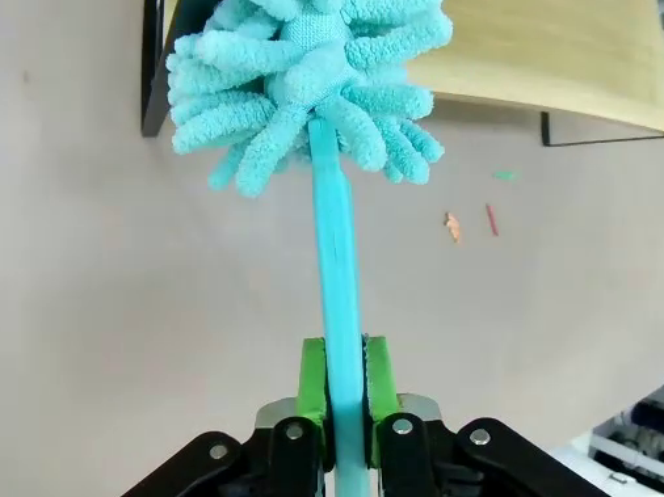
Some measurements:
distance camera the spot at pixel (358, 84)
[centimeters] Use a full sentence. The spot at pixel (358, 84) has a depth from the camera of 12 centimeters.
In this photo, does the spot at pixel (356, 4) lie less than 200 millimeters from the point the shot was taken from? yes
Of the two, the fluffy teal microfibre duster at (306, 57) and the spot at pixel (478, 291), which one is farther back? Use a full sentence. Of the fluffy teal microfibre duster at (306, 57) and the spot at pixel (478, 291), the one with the larger depth is the spot at pixel (478, 291).
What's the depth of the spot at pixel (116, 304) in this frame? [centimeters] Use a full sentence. Relative to the camera, the spot at pixel (116, 304) sits at a depth of 32 centimeters.
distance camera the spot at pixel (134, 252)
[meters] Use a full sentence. The spot at pixel (134, 252) is at a depth of 0.32 meters.
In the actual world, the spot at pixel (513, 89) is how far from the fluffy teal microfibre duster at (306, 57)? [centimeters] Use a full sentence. From the spot at pixel (513, 89) to the fluffy teal microfibre duster at (306, 57) it is 18 centimeters.
